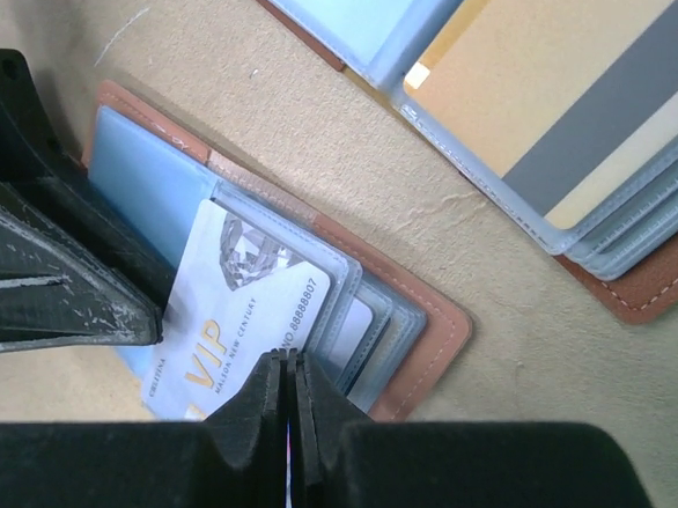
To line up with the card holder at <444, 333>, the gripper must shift right.
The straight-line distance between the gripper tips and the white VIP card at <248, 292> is 2.2cm.
